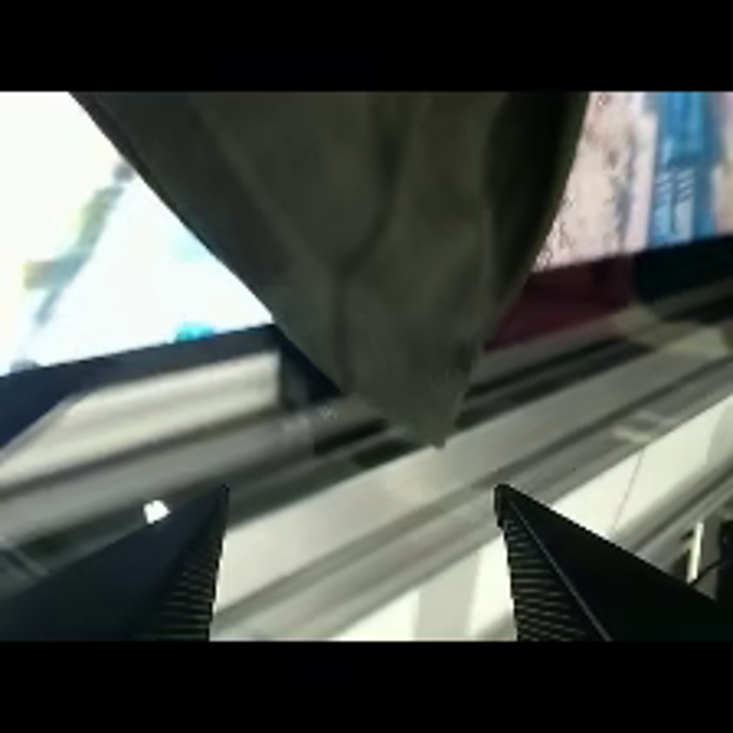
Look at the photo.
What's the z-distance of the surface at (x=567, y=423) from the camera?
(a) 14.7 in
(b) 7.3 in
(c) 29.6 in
a
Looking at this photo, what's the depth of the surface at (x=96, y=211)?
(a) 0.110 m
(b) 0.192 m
b
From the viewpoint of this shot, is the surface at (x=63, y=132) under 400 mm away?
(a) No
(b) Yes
b
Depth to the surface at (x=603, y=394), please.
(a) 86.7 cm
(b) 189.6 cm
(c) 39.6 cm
c
